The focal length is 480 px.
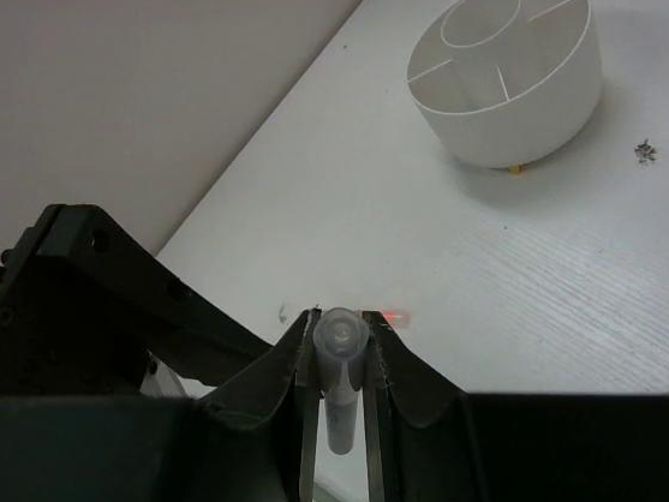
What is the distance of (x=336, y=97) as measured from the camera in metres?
0.627

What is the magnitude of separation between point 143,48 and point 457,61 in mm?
400

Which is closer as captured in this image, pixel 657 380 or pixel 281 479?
pixel 281 479

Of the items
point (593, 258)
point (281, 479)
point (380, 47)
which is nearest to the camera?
point (281, 479)

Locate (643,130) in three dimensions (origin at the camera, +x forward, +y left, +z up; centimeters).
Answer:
(36.9, -24.5, 9.6)

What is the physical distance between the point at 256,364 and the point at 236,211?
0.554m

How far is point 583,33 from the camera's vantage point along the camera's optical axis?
34.3 centimetres

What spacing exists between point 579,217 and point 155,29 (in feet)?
1.712

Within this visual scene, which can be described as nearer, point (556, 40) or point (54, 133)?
point (556, 40)

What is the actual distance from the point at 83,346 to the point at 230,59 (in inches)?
22.51

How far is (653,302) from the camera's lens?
0.310 m

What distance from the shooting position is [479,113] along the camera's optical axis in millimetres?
349

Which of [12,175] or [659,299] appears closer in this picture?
[659,299]

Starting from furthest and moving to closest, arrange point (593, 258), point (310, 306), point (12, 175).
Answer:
1. point (12, 175)
2. point (310, 306)
3. point (593, 258)

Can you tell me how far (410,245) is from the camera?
44.6cm

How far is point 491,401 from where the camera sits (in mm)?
33

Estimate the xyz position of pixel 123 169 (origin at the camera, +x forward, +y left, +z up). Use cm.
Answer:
(63.0, 28.0, 10.7)

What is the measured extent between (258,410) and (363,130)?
521 millimetres

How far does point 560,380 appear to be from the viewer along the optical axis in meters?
0.320

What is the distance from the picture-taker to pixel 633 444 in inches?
1.21

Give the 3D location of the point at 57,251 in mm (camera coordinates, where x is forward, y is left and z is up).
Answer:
(141, 83, 0)

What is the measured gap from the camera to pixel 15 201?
1.873 ft

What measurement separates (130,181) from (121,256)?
1.754ft
